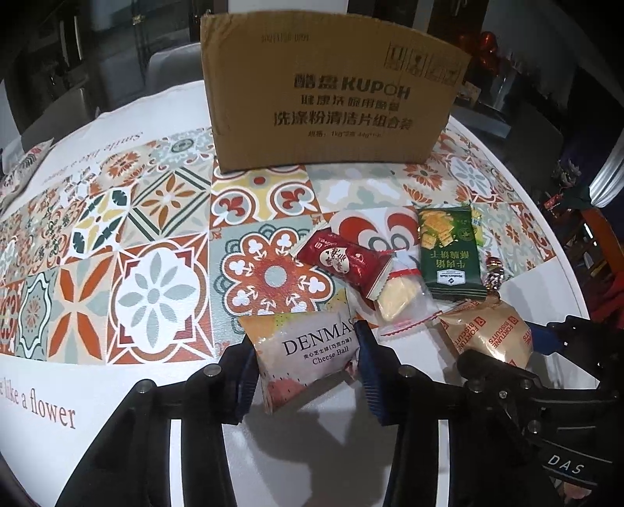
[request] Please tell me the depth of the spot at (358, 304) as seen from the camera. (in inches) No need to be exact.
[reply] 6
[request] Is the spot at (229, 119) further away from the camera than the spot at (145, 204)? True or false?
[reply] false
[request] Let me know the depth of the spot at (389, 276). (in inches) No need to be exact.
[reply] 6
